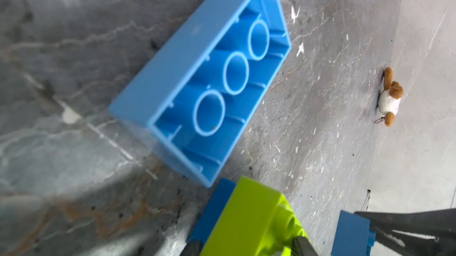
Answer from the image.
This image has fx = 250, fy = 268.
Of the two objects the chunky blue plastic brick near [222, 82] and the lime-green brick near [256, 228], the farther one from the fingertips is the chunky blue plastic brick.
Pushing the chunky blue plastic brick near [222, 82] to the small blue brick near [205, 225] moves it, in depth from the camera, farther
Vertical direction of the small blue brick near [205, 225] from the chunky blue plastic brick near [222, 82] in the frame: down
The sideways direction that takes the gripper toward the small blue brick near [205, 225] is left.
